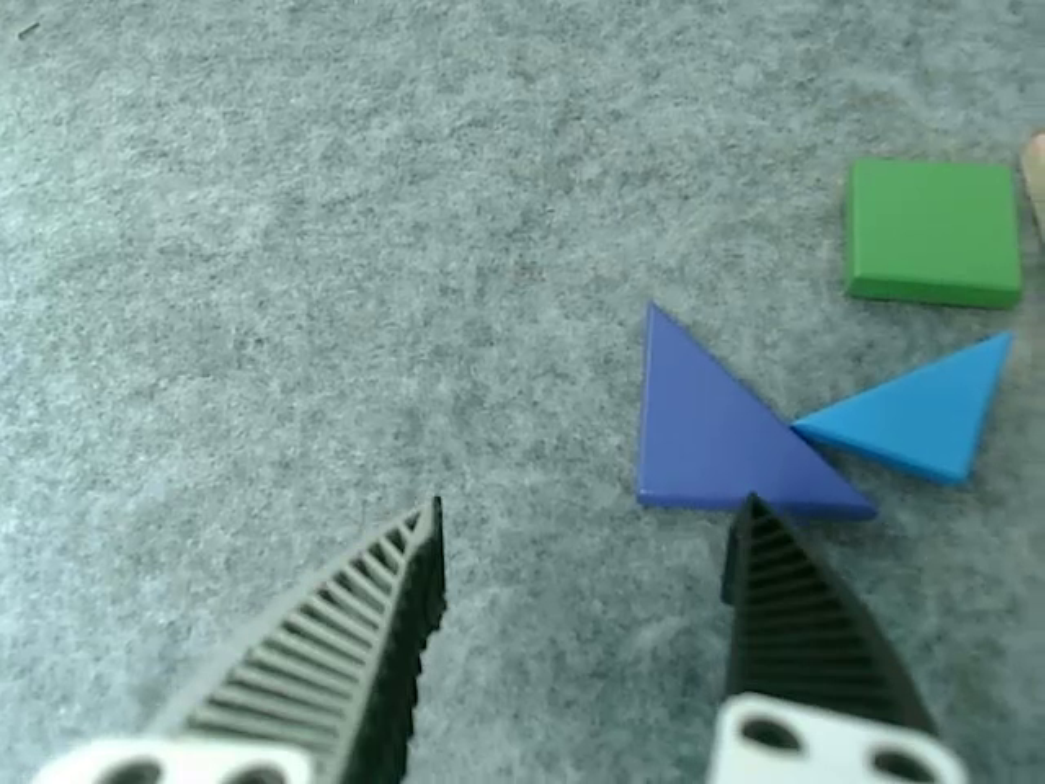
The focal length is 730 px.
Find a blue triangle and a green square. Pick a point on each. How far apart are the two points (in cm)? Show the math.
Blue triangle: at (715, 448), depth ~ 13.9 cm
Green square: at (934, 237), depth ~ 14.6 cm
Gap across the image ~ 6.1 cm
Depth gap = 14.6 - 13.9 = 0.7 cm
Straight-line distance = sqrt(gap across the image**2 + depth gap**2) = sqrt(6.1**2 + 0.7**2) = 6.1 cm
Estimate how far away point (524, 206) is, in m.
0.18
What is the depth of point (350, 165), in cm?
19.1
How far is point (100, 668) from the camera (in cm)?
16.3
